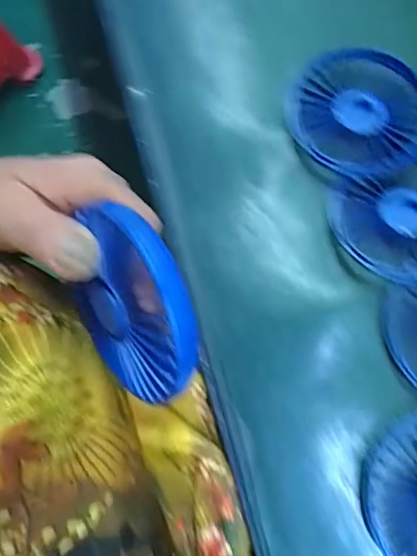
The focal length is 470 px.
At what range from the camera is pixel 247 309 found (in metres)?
0.28

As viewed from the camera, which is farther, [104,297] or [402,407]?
[402,407]

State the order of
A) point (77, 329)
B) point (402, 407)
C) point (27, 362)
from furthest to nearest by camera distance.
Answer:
point (402, 407)
point (77, 329)
point (27, 362)

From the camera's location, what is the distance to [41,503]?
18.2 cm

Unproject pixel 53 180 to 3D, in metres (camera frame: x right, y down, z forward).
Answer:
(-0.068, -0.043, 0.211)

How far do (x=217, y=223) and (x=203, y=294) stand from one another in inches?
1.80

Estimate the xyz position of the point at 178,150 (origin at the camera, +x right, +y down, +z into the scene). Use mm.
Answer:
(-19, -84, 305)

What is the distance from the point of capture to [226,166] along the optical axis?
300 millimetres

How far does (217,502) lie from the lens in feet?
0.93

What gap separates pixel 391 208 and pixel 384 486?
0.16m

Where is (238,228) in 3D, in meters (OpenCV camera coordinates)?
(0.019, -0.032, 0.293)

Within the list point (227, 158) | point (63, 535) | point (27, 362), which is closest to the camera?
point (63, 535)

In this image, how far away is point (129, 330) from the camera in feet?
0.67

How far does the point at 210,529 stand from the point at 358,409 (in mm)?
105

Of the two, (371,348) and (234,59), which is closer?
(371,348)

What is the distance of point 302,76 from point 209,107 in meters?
0.07

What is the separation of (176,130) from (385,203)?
14.4cm

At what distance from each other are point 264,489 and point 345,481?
0.05 meters

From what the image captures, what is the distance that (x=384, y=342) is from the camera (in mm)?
274

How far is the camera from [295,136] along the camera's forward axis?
0.29 metres

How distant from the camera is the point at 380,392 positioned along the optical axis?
27.1cm

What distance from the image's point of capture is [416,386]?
267mm

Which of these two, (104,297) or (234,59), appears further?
(234,59)
